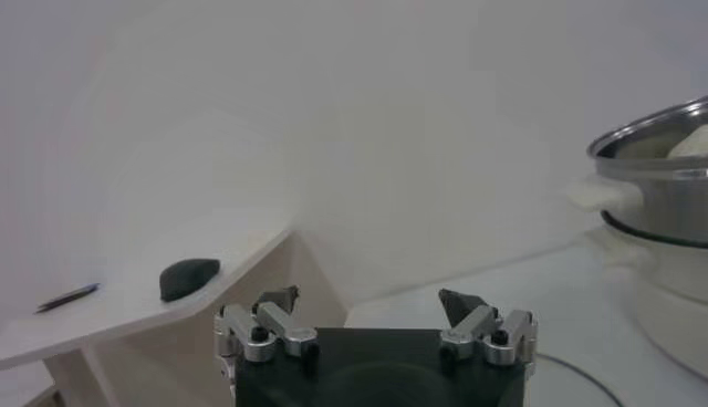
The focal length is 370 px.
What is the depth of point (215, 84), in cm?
69.5
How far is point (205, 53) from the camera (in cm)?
68.1
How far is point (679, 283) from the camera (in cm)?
30.8
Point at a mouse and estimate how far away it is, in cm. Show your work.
Pixel: (190, 273)
Endpoints: (160, 289), (218, 260)
Apparent size = √((218 - 160)² + (289 - 260)²) = 65 px
Physical size ≈ 8.8 cm
Depth = focal length × physical size / apparent size = 370 × 8.8 / 65 = 50.1 cm
